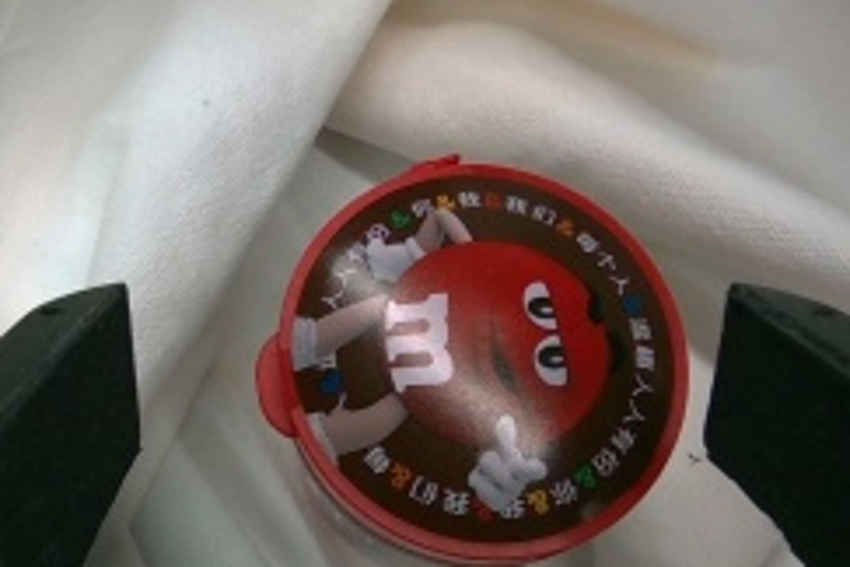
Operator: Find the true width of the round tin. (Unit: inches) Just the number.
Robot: 2.5
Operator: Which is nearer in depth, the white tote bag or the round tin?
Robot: round tin
